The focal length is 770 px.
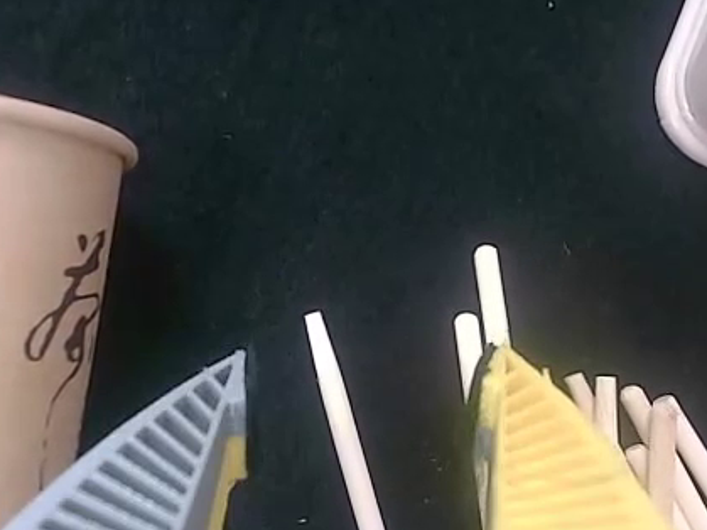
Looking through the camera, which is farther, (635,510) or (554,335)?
(554,335)

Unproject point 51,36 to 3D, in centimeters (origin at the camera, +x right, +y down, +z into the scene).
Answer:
(-7.4, -5.6, 18.7)

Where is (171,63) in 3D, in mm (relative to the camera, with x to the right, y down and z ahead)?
(-45, -50, 190)

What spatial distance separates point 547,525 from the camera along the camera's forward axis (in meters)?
0.093

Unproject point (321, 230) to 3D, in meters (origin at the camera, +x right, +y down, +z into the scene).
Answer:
(-0.008, -0.008, 0.187)

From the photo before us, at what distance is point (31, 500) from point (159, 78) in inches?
4.09

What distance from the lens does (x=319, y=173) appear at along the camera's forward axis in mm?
190

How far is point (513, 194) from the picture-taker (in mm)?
195

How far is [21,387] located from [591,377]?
5.09 inches

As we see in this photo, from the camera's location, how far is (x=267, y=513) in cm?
17.4

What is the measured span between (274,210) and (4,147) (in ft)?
0.247

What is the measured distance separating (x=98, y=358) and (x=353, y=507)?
2.67 inches

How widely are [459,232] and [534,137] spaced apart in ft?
0.106

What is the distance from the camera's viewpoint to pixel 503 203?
194mm

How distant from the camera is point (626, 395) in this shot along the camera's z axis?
7.42 inches

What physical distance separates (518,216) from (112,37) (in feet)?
0.362

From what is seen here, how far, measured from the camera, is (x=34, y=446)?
0.132 m

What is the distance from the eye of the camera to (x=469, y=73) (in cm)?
19.9

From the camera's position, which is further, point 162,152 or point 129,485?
point 162,152

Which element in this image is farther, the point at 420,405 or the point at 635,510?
the point at 420,405

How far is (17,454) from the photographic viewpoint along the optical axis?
0.424ft
